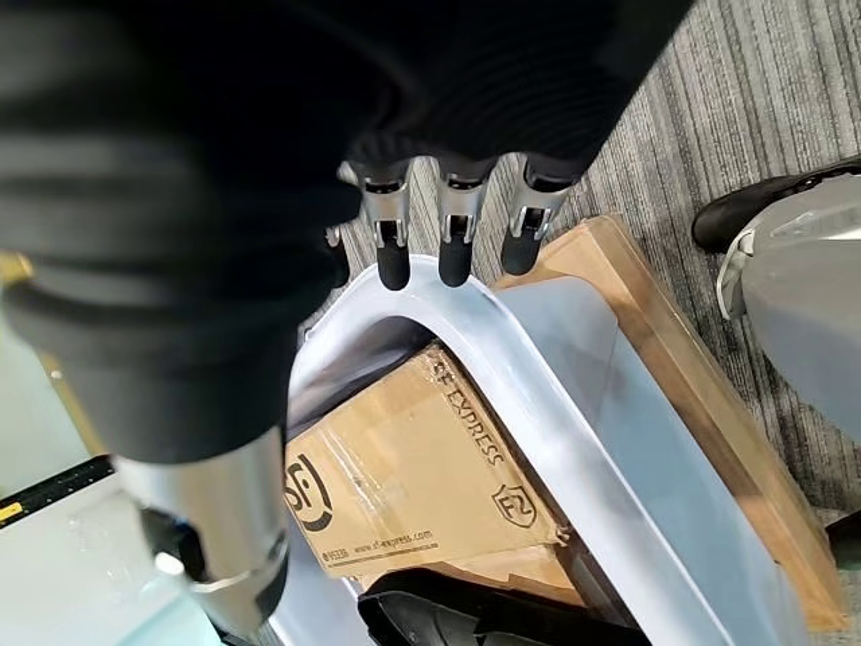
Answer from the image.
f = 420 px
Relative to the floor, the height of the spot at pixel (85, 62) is sixty-two centimetres.
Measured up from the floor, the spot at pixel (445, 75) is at fifty-eight centimetres.
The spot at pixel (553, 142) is fifty-six centimetres above the floor.
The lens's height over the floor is sixty-four centimetres.
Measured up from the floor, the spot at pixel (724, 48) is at zero centimetres.
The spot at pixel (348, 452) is forty-two centimetres above the floor.
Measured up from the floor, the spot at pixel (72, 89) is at sixty-two centimetres.
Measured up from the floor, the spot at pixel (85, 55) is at sixty-two centimetres.
